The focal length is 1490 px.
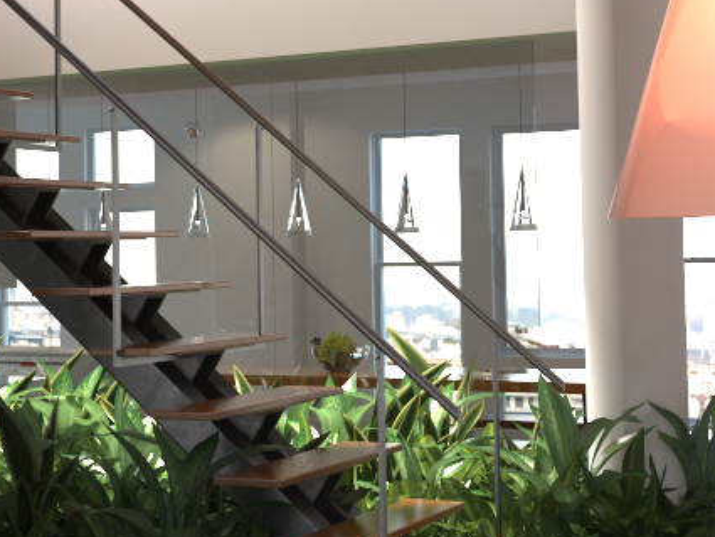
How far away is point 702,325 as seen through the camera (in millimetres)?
10317

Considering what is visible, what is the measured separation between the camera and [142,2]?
21.5 feet

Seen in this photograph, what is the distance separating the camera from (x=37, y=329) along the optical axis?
7.01 metres

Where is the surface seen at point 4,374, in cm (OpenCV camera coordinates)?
(-167, 50, 710)

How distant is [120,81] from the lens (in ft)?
22.3

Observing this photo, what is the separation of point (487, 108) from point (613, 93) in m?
1.27

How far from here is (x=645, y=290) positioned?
4.76m

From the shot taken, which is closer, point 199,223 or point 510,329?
point 510,329

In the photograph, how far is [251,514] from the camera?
13.9 ft

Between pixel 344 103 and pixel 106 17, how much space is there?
3.95 feet

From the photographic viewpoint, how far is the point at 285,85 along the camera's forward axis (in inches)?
252

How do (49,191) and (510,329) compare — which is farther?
(510,329)

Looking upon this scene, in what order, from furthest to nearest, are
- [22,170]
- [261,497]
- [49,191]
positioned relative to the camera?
[22,170], [49,191], [261,497]

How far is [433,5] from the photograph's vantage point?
19.4 ft

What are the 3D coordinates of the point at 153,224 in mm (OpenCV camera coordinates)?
(-916, -198, 6712)

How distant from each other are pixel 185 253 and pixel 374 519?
8.69ft

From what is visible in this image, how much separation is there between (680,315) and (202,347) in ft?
5.15

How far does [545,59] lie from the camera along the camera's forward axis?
21.5ft

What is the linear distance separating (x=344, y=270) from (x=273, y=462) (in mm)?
2129

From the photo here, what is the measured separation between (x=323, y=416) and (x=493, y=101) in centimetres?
148

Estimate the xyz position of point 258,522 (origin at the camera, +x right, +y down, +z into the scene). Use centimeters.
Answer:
(-28, 71, 422)

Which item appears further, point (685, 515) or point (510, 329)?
point (510, 329)

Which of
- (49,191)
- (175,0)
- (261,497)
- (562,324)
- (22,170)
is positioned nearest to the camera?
(261,497)
